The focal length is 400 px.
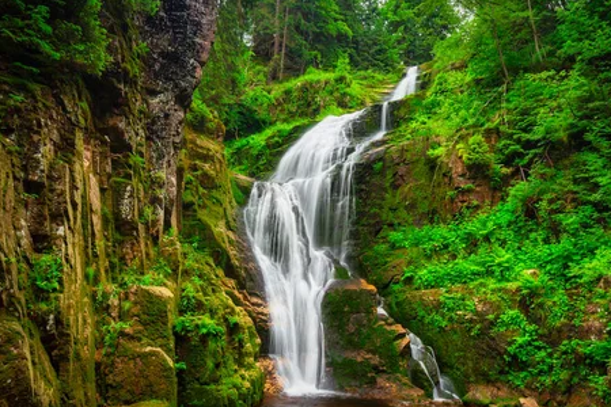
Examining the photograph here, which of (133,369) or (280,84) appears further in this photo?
(280,84)

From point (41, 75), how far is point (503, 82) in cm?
1479

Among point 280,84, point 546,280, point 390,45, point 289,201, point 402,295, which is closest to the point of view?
point 546,280

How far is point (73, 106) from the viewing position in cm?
691

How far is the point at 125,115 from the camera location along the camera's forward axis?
342 inches

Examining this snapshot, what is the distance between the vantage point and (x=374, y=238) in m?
14.9

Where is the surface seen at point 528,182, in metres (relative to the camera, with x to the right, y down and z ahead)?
(6.59, -0.64, 11.94)

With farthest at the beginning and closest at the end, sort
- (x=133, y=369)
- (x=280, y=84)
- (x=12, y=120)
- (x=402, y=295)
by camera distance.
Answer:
(x=280, y=84)
(x=402, y=295)
(x=133, y=369)
(x=12, y=120)

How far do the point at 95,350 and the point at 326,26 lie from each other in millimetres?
29680

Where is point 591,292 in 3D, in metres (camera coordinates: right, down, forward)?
(6.24, 1.93, 9.00)

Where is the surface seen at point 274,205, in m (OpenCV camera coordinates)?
(-1.22, 0.06, 15.85)

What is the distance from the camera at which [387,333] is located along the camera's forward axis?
1100 cm

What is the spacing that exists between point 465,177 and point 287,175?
870cm

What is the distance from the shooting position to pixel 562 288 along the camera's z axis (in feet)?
31.3

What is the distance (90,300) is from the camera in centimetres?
650

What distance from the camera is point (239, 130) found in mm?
24689

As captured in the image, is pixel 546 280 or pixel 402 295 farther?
pixel 402 295

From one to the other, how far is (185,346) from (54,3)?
6345 millimetres

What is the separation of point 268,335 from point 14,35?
9.12 m

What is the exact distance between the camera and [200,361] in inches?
304

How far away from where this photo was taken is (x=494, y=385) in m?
9.74

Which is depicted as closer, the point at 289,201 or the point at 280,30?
the point at 289,201

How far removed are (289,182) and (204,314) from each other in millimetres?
9620
